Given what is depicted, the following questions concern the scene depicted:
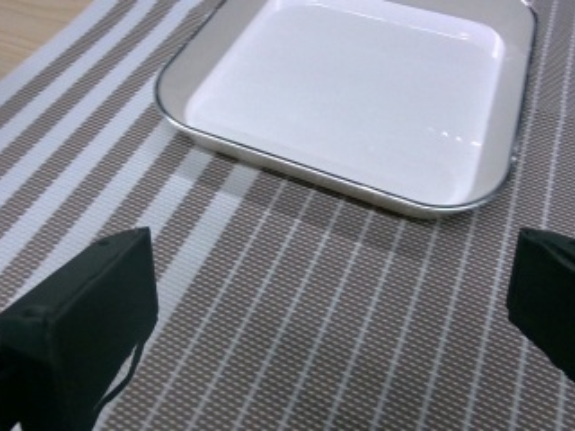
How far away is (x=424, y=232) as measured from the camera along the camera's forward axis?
0.494ft

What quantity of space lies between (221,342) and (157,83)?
112 mm

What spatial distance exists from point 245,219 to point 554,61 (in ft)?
0.59

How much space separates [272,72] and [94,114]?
0.09 m

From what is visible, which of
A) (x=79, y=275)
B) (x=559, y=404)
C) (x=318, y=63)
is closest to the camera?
(x=79, y=275)

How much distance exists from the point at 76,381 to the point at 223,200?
4.13 inches

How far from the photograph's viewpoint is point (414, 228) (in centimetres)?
15.1

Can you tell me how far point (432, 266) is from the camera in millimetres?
143

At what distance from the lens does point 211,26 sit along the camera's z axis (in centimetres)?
19.3

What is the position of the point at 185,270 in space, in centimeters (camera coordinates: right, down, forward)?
(-3.8, 2.0, 14.6)

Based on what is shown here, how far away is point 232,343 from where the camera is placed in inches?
5.19

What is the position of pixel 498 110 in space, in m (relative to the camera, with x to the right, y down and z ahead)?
(0.097, -0.048, 0.176)

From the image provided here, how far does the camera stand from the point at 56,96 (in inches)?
7.75

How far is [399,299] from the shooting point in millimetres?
137

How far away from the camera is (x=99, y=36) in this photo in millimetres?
221

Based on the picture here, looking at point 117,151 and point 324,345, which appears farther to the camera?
point 117,151

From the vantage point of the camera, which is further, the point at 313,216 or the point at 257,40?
the point at 257,40

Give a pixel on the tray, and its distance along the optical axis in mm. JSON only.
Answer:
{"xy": [349, 88], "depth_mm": 190}
